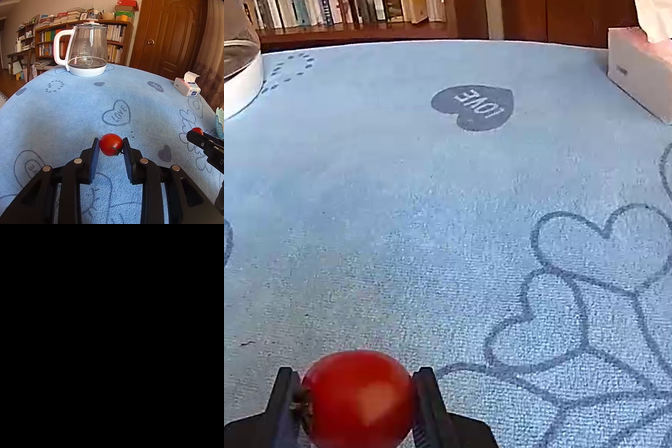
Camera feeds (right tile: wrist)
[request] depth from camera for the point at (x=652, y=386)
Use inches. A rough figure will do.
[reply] around 6 inches
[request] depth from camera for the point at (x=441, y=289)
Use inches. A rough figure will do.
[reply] around 8 inches
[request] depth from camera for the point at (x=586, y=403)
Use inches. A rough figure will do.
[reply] around 6 inches
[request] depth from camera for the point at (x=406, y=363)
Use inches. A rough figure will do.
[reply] around 7 inches
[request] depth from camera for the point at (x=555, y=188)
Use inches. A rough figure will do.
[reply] around 10 inches
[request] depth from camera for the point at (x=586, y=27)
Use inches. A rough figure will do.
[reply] around 47 inches
